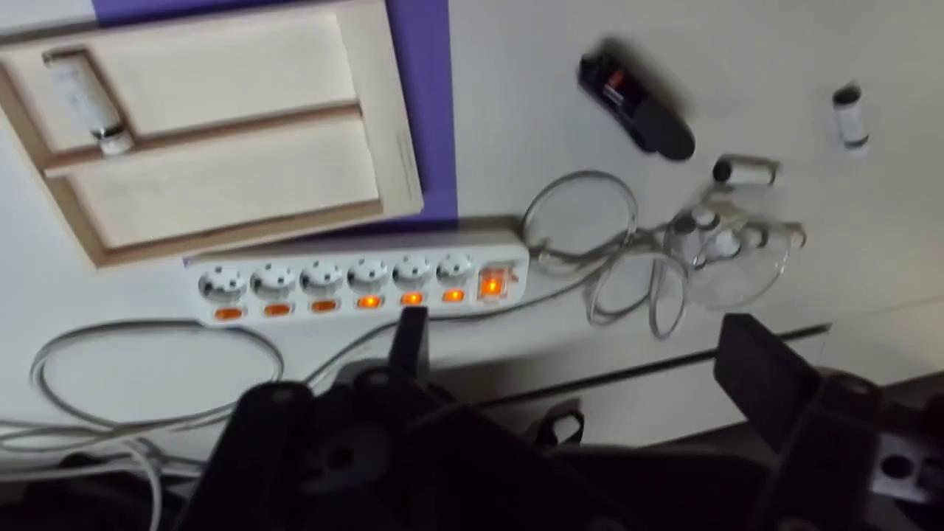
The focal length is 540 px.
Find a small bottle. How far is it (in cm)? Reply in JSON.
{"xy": [86, 99], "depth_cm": 39.4}
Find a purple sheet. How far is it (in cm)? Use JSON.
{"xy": [434, 111], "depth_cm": 47.8}
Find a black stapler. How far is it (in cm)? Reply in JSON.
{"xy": [636, 107], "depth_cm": 47.8}
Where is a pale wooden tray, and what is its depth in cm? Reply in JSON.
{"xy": [403, 155], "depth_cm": 47.8}
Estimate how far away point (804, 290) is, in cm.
72.9
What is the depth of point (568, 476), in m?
0.078
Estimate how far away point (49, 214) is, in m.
0.447
